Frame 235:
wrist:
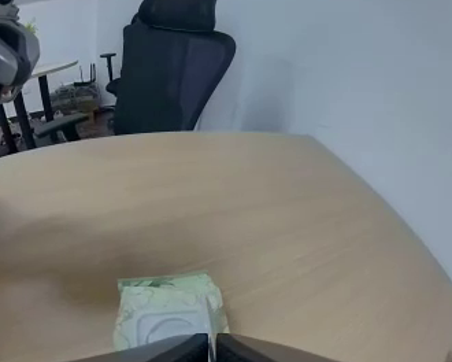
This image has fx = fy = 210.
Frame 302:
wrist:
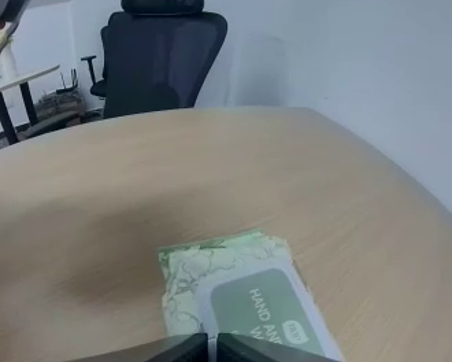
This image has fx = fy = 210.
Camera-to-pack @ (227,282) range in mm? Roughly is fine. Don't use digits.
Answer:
one hundred fourteen millimetres
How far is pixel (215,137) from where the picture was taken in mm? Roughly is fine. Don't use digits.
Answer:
four hundred twenty-four millimetres
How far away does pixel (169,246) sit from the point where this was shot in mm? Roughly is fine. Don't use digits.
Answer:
two hundred two millimetres
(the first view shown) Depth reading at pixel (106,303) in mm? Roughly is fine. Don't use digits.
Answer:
one hundred eighty-seven millimetres
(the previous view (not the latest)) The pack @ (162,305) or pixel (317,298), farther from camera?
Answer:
pixel (317,298)
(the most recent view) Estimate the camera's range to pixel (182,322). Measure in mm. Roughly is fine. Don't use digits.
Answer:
ninety-seven millimetres
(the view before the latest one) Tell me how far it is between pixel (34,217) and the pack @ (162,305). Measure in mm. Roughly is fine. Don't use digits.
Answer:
two hundred seventy-one millimetres
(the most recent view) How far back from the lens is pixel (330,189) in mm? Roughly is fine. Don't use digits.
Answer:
three hundred fifty-three millimetres
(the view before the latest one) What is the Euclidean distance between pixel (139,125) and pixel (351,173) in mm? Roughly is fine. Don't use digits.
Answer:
eight hundred eighty-three millimetres
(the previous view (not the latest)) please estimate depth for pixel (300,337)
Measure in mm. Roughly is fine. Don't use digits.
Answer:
two hundred seven millimetres
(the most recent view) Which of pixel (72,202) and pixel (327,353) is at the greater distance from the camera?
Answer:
pixel (72,202)
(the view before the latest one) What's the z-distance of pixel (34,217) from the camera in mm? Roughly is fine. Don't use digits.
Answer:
two hundred fifty-one millimetres
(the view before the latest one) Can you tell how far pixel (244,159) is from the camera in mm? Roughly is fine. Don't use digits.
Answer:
five hundred twenty-four millimetres
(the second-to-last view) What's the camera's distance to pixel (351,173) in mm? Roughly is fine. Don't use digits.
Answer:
six hundred sixty-nine millimetres
